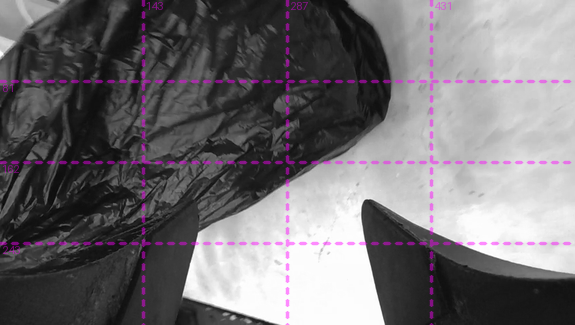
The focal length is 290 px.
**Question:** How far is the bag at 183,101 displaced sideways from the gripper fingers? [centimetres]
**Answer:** 6.3 to the left

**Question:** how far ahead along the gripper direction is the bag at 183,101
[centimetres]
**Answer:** 7.3

